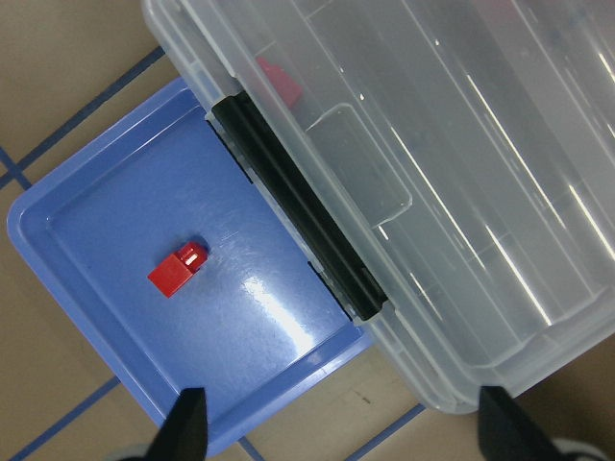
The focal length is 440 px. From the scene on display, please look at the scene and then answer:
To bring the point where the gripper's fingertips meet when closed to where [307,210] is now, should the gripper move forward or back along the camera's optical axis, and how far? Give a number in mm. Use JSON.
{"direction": "forward", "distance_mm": 144}

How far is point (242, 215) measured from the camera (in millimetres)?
476

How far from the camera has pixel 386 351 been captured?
0.319m

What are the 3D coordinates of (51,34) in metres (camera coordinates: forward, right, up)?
(0.457, -0.269, 0.203)

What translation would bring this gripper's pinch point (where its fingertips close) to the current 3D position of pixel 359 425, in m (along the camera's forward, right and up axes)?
(0.340, 0.043, -0.162)

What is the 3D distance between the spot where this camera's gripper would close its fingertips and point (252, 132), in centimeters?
19.3

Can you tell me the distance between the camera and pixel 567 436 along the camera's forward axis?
0.504 meters

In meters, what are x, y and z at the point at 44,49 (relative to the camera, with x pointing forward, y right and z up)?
(0.459, -0.277, 0.188)

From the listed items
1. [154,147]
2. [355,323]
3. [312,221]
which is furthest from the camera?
[154,147]

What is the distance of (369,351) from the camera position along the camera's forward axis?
49.4cm

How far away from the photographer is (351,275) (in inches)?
12.09

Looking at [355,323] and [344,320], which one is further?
[344,320]

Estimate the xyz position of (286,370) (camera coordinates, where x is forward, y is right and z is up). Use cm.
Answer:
(49.1, -2.7, -15.5)

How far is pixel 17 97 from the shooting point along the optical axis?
1.520 feet

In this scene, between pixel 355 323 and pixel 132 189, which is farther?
pixel 132 189

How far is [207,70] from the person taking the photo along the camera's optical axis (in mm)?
298

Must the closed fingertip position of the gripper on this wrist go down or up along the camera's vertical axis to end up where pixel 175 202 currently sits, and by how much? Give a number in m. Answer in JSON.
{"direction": "up", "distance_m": 0.088}

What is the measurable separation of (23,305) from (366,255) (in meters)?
0.396

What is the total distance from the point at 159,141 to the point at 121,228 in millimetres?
101

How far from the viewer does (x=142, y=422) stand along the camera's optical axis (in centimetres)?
49.6

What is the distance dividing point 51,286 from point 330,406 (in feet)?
1.058

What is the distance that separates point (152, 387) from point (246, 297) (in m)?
0.138

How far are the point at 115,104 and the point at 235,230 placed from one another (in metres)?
0.181

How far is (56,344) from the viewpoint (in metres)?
0.487

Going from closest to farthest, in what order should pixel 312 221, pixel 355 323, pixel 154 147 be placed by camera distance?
pixel 312 221, pixel 355 323, pixel 154 147

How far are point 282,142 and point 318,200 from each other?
0.047m
